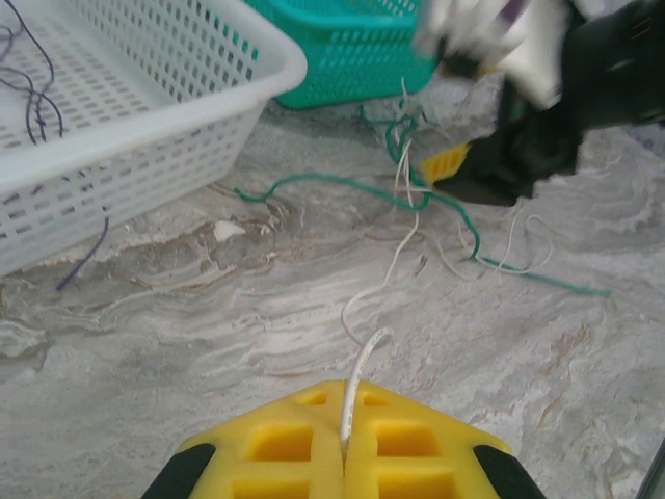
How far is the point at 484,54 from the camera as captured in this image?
190 mm

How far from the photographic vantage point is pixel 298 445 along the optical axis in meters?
0.072

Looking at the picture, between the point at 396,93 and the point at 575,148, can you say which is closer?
the point at 575,148

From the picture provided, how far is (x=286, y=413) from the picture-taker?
74mm

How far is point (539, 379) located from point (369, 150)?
0.241 meters

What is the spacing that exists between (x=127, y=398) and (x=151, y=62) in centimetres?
26.8

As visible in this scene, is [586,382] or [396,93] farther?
[396,93]

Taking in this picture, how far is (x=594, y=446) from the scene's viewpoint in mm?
261

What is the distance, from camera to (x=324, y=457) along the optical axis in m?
0.060

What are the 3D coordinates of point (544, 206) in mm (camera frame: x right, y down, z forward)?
(210, -44, 411)

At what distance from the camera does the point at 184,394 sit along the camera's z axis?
0.216m

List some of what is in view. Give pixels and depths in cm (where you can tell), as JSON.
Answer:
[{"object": "whitish cable", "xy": [358, 364]}, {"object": "white basket", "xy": [135, 156]}, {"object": "cables", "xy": [330, 179]}, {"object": "table", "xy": [188, 344], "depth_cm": 23.3}]

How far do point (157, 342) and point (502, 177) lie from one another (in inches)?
8.65

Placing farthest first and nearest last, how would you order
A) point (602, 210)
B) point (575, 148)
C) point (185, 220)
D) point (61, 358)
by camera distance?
point (602, 210)
point (185, 220)
point (575, 148)
point (61, 358)

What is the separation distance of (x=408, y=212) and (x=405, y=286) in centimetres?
7.8

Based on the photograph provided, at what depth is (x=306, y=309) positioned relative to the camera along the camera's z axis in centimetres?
26.7

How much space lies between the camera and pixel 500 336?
0.970 ft

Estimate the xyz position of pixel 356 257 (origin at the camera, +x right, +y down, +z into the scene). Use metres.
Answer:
(0.014, 0.005, 0.305)
